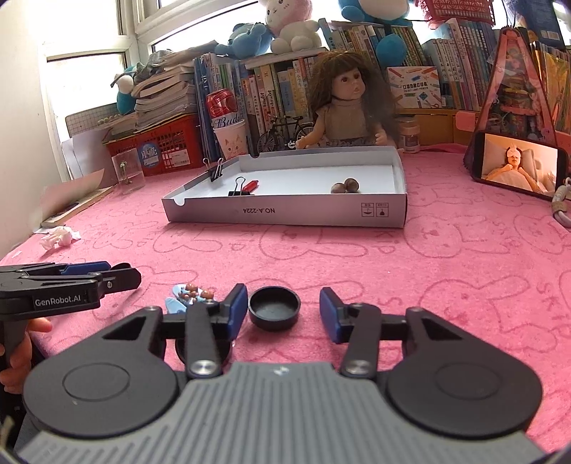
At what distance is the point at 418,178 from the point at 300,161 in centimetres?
21.4

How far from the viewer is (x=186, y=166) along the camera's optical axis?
0.695 metres

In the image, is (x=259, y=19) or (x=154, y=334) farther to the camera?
(x=259, y=19)

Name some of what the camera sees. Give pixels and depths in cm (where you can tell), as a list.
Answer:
- phone (518, 168)
- low white cardboard box (286, 214): 27.7 cm
- deeper black cap (275, 312): 15.1 cm

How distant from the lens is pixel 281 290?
156mm

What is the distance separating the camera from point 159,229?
0.336 metres

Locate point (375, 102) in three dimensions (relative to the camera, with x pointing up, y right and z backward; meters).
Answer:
(0.243, 0.180, -0.456)

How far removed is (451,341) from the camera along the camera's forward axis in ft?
0.194

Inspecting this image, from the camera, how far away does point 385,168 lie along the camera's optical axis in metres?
0.410

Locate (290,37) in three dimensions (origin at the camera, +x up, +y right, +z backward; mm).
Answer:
(486, 20, -552)

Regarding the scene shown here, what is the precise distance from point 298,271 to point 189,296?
0.088 metres

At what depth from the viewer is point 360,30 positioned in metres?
0.492

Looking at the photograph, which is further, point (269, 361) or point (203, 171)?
point (203, 171)

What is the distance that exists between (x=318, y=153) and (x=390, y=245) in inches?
11.18

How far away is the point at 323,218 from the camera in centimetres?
26.4

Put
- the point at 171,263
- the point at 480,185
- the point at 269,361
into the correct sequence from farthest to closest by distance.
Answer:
the point at 480,185 → the point at 171,263 → the point at 269,361

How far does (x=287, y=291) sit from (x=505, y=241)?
21.3 cm

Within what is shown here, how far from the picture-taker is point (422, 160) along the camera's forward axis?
43.7cm
